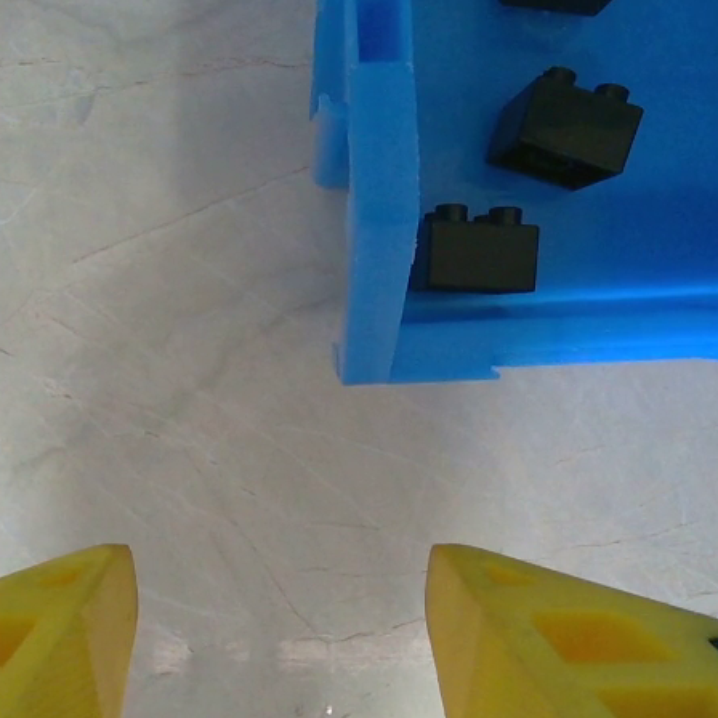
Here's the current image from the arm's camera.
width across the black lego cube seen at (x=566, y=135) - 4cm.
the blue bin distance from lens - 21cm.
distance camera to the black lego cube seen at (x=566, y=135) - 18cm.
